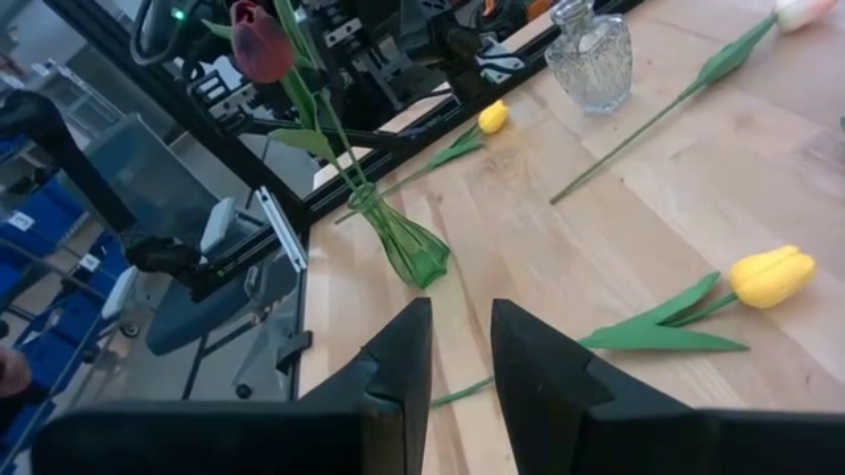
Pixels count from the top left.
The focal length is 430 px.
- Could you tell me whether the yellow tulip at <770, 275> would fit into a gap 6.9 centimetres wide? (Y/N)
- Y
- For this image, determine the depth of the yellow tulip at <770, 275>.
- 26.5 centimetres
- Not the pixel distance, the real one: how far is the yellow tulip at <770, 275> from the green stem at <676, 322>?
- 6.5 centimetres
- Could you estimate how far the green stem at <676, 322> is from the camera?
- 30.4 centimetres
